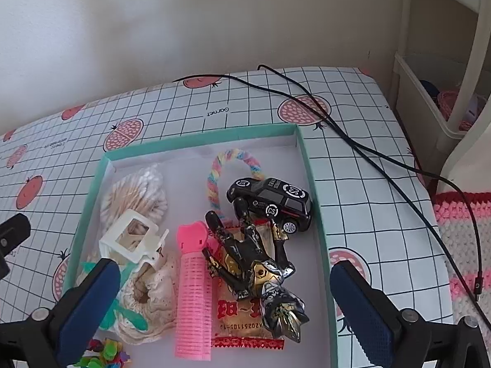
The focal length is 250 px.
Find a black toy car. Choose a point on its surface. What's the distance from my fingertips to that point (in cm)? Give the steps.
Where the fingertips would meet: pixel (223, 254), depth: about 12.9 cm
Black toy car: pixel (274, 200), depth: about 19.4 cm
Forward = object depth - fingertip depth = 19.4 - 12.9 = 6.5 cm
Right of the fingertips: about 4.0 cm
Down from the fingertips: about -2.5 cm
Distance = sqrt(forward^2 + right^2 + down^2) = sqrt(6.5^2 + 4.0^2 + (-2.5)^2) = 8.0 cm
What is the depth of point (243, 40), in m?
0.399
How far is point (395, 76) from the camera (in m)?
0.361
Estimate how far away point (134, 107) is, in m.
0.394
